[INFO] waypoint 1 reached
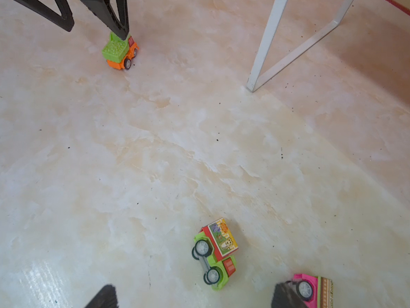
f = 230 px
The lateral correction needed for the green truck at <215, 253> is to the right.
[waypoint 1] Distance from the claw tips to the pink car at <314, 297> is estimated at 15 cm.
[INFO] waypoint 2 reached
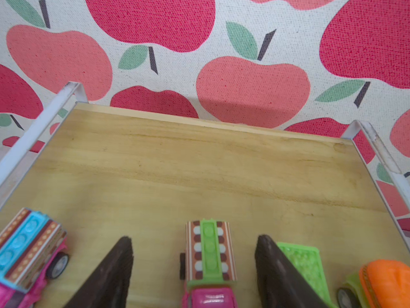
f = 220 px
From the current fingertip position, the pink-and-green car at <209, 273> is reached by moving 1 cm right, 2 cm down and 0 cm forward.
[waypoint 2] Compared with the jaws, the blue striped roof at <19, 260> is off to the left.
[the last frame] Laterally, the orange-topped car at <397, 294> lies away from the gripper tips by 10 cm right.
